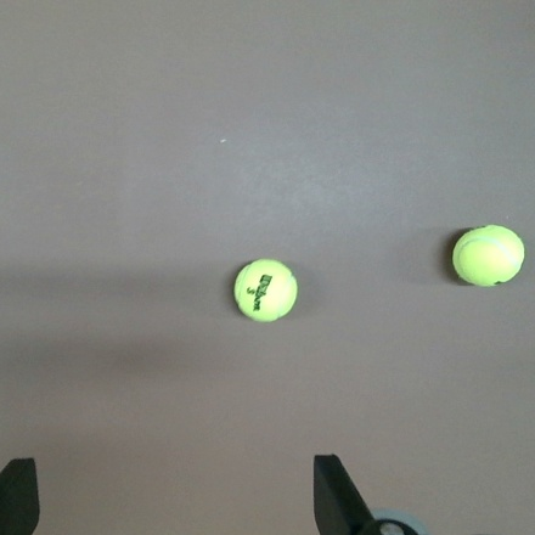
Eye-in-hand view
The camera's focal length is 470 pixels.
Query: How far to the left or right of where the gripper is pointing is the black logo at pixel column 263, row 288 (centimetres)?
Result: 7.3 centimetres right.
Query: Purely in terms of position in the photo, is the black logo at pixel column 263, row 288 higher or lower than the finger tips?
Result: Higher.
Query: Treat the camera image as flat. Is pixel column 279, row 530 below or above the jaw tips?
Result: Below.
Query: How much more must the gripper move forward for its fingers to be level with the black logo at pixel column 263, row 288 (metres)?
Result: Around 0.339 metres.
